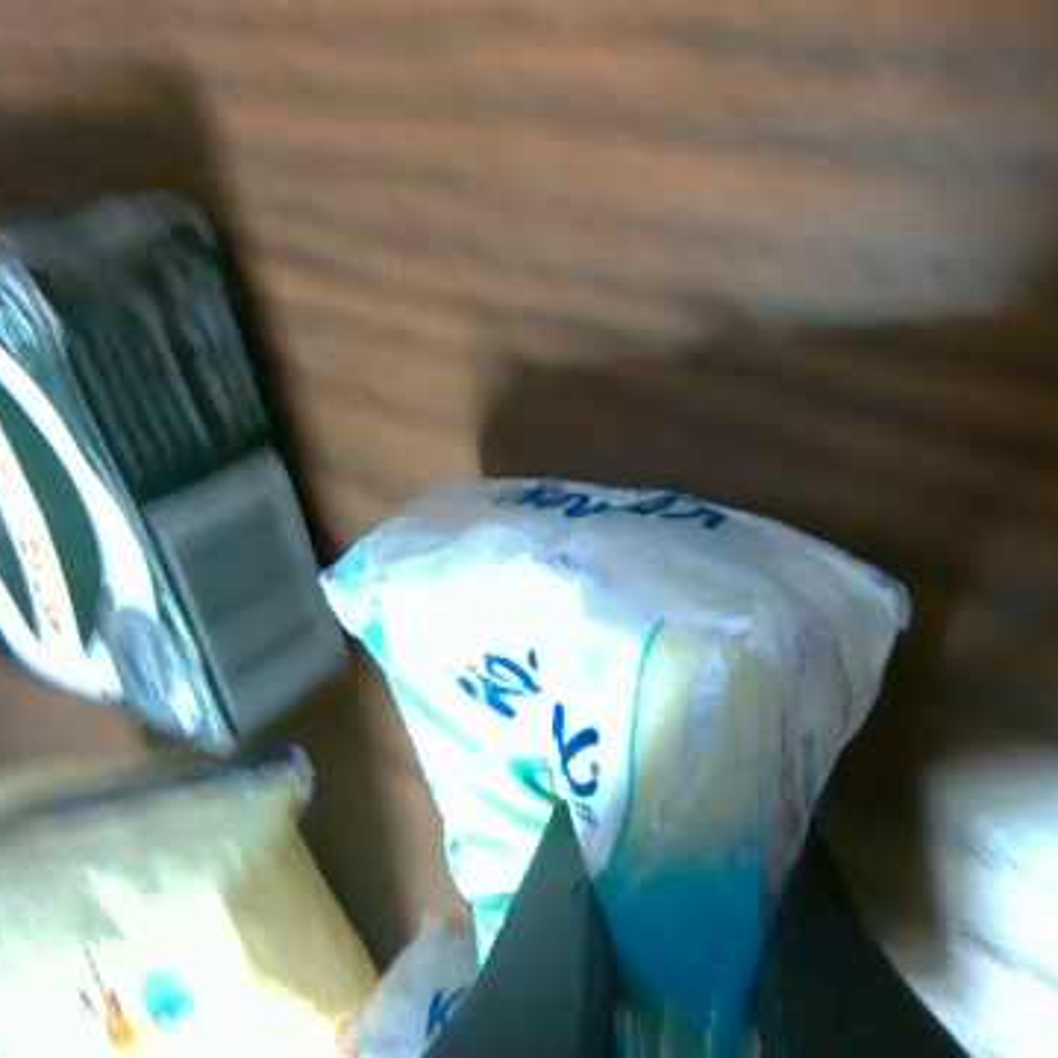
**Question:** If this photo were cropped to just its right half, would most of the teal packet near (27, 342) survive the crop?
**Answer:** No.

**Question:** In 'from the camera, the barcode is on the ___ of the teal packet near (27, 342)', which option is incorrect, left or right?
**Answer:** Left.

**Question:** Between saying the barcode is on the photo's right and saying it is on the photo's left, which is the mistake, the second or the first?
**Answer:** The first.

**Question:** If your eyes travel up the frame, which of the teal packet near (27, 342) or the barcode is the final one they meet?
**Answer:** The teal packet.

